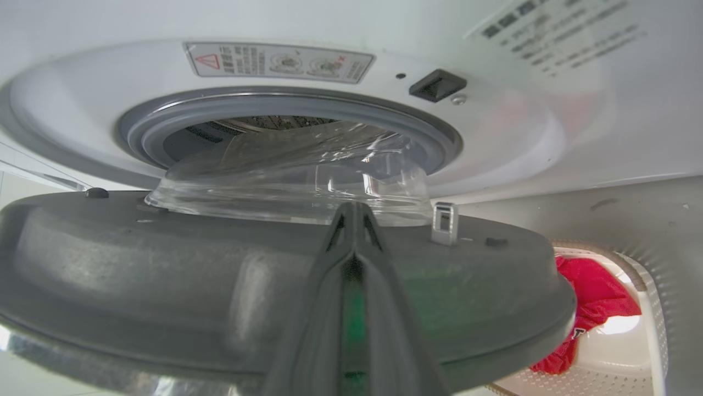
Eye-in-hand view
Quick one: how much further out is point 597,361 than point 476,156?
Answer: Close to 15.6 cm.
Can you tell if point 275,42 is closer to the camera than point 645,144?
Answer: yes
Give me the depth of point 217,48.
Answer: It's roughly 11.4 cm from the lens.
